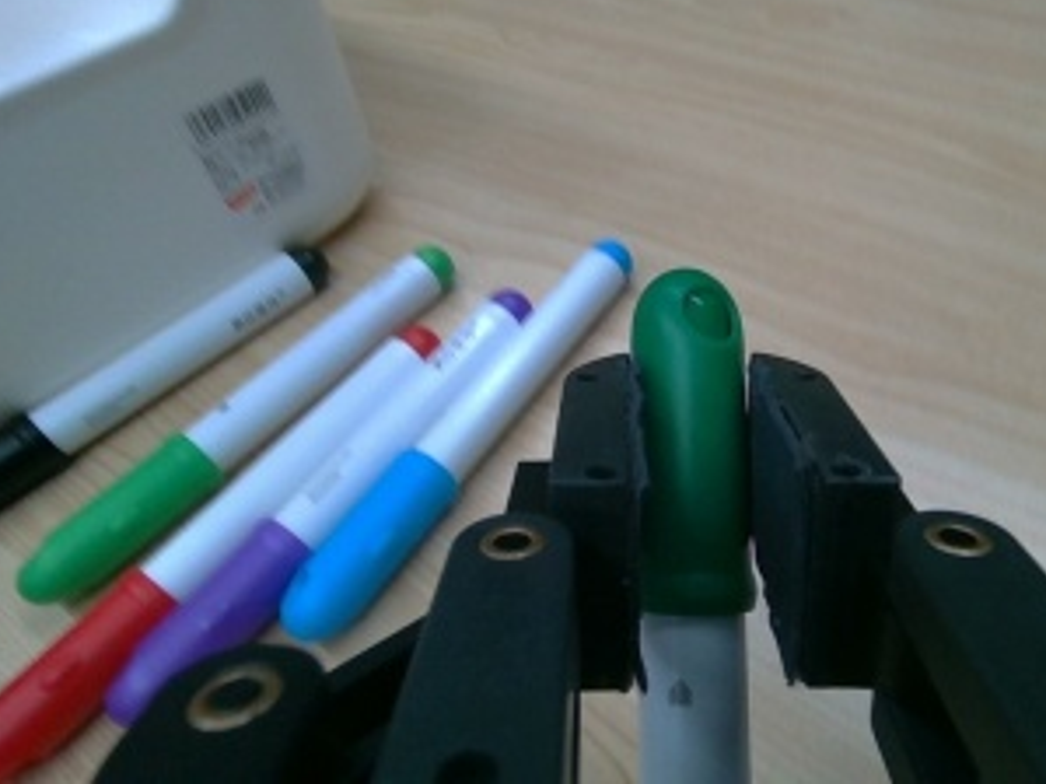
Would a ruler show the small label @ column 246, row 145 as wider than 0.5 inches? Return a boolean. true
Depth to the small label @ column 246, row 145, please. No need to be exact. 8 inches
